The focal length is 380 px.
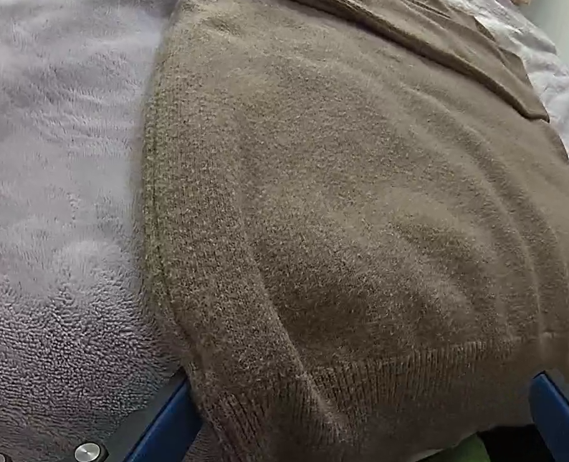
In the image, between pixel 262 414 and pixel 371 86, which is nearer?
pixel 262 414

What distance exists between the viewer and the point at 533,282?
0.17 metres

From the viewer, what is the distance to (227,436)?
9.3 cm

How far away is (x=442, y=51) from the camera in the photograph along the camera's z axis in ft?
1.03

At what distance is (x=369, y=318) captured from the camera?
13.4 centimetres

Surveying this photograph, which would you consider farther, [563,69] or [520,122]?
[563,69]

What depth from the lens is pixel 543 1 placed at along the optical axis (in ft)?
4.29

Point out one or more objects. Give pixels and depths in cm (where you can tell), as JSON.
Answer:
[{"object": "brown knitted sweater", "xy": [366, 184], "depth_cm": 17.9}, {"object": "pale fleece bed cover", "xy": [5, 159]}]

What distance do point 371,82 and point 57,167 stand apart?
19.7 cm

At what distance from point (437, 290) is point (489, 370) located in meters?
0.05

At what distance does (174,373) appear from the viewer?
10.4 centimetres

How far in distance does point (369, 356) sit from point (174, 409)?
0.07 meters

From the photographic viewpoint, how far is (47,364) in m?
0.09

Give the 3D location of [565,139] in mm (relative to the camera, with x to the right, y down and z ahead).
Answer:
(360, -132, 399)

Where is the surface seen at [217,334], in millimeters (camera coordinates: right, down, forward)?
(-18, 27, 98)

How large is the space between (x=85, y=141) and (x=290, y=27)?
171 millimetres

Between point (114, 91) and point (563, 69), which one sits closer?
point (114, 91)

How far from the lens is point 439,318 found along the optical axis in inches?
5.68
